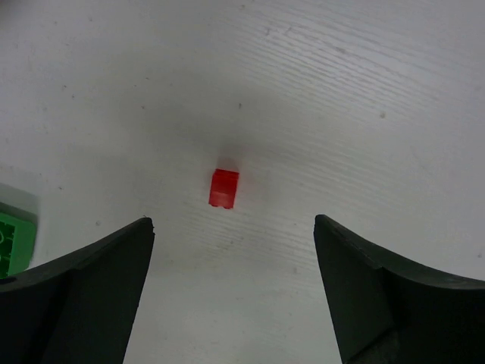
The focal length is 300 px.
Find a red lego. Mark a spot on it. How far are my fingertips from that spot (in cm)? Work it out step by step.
Where the fingertips would meet: pixel (233, 223), depth ≈ 14.9 cm
Red lego: pixel (224, 180), depth ≈ 18.5 cm
Forward = object depth - fingertip depth = 18.5 - 14.9 = 3.6 cm
Right of the fingertips ≈ -0.7 cm
Down from the fingertips ≈ -2.2 cm
Straight-line distance = √(forward² + right² + down²) = √(3.6² + (-0.7)² + (-2.2)²) = 4.3 cm
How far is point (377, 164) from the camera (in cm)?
19.2
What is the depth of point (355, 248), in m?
0.10
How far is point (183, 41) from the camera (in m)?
0.17
